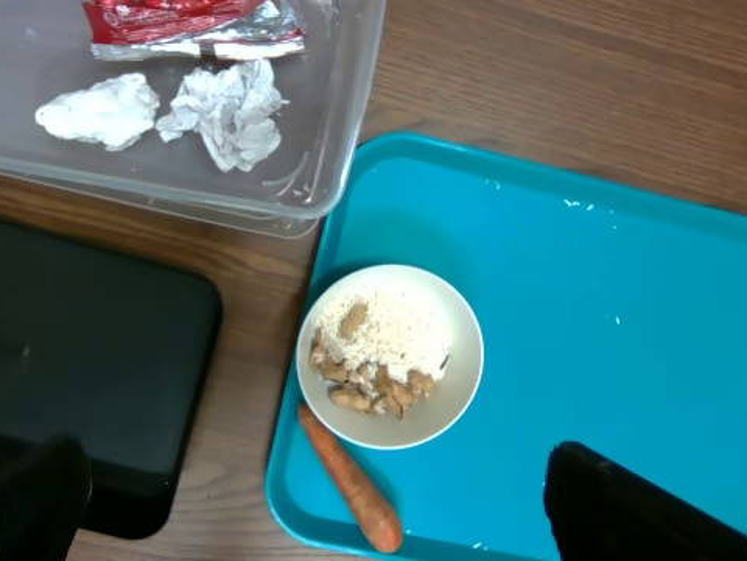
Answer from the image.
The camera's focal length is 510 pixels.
If you use the orange carrot as a reference, is the red-and-silver foil wrapper on the left or the right in the photo? left
The orange carrot remains still. In the picture, must the red-and-silver foil wrapper travel down or up to get to it? down
